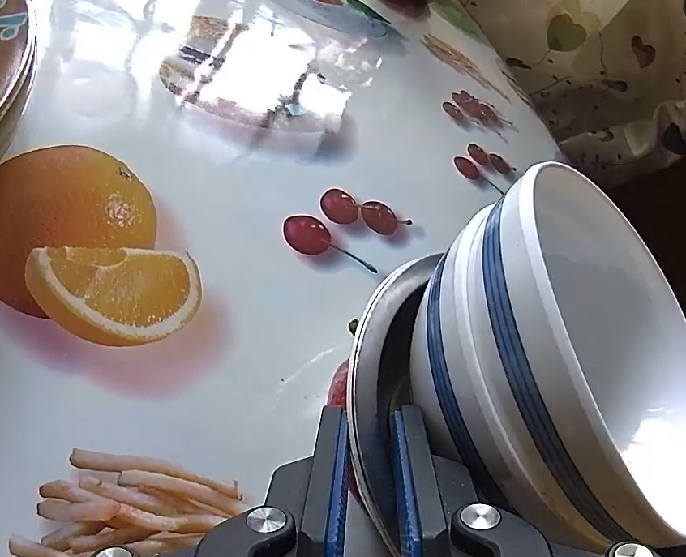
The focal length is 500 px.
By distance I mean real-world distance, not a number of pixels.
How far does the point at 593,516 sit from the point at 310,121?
0.200m

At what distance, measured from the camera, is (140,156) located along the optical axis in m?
0.166

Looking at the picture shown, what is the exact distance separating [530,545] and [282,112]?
0.202 meters

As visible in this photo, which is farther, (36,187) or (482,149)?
(482,149)

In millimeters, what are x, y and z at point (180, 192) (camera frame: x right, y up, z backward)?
(-57, 30, -168)

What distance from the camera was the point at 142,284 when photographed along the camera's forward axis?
0.144 meters

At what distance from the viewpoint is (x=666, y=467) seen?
5.14 inches

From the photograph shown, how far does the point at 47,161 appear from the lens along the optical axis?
0.143m

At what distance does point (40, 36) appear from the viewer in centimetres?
16.4

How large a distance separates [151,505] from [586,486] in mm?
104

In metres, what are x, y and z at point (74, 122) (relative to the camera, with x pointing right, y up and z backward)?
(-0.098, 0.057, -0.156)

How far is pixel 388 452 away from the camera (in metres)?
0.119

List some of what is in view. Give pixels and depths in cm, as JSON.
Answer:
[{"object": "counter", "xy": [224, 92], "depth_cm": 20.7}, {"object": "small plate", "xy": [374, 335], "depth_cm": 13.6}, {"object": "stacked bowls", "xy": [564, 351], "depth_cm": 8.6}]

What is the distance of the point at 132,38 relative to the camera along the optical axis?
193mm

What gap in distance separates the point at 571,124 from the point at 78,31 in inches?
24.08

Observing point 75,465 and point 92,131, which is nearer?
point 75,465

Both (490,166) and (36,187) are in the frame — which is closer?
(36,187)

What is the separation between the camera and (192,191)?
171 mm
